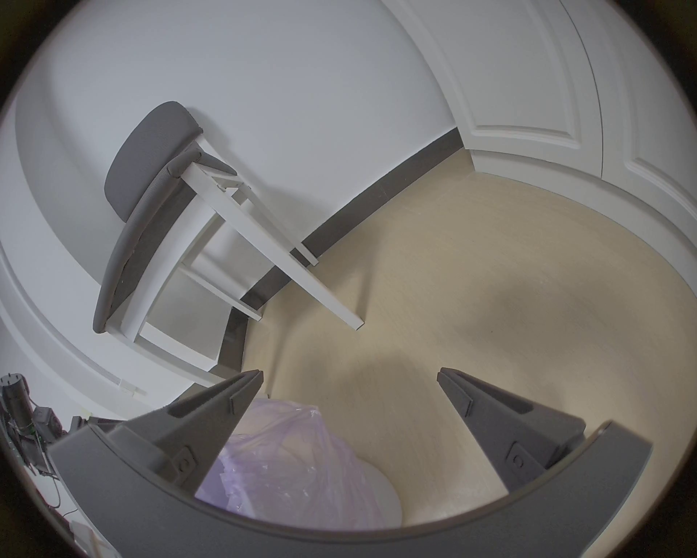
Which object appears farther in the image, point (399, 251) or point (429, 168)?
point (429, 168)

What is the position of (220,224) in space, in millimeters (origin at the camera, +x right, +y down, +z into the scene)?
(-401, -172, 509)

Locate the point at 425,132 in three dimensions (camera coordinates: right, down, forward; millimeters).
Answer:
(299, -572, 582)

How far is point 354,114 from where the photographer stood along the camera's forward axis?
497mm

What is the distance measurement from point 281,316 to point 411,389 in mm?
499

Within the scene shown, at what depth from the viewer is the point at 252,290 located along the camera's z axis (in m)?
0.732

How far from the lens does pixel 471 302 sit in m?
0.298

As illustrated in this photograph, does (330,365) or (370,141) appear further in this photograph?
(370,141)

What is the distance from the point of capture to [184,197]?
18.8cm

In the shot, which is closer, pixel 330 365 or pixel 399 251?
pixel 330 365

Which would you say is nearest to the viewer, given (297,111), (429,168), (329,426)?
(329,426)

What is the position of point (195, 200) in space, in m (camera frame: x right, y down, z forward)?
(-0.204, -0.105, 0.196)

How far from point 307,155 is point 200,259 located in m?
0.546

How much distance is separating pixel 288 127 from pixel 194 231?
1.579ft

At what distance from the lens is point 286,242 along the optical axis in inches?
26.58

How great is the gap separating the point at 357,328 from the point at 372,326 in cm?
3.6

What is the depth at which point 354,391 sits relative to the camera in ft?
1.067

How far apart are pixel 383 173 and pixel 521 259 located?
547 mm

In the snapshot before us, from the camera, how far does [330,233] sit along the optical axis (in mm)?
703

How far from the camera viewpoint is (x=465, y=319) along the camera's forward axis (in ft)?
0.947

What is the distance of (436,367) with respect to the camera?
272 mm

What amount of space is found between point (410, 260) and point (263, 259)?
0.538 metres

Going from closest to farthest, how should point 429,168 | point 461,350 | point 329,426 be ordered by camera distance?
point 461,350
point 329,426
point 429,168
